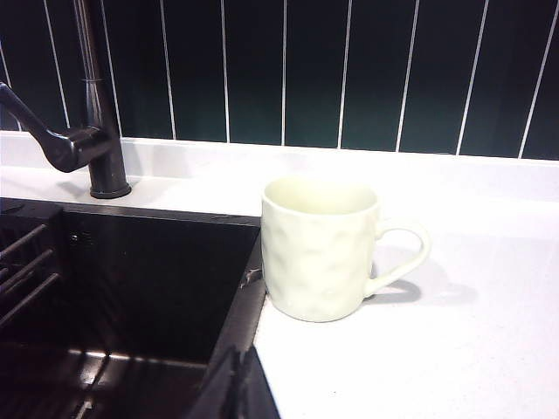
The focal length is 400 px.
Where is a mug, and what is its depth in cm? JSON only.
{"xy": [319, 249], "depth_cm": 26.9}
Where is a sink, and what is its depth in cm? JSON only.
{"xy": [246, 301], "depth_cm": 31.6}
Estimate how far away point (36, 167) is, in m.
0.579
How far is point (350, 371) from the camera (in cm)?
26.1
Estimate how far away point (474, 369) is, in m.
0.264
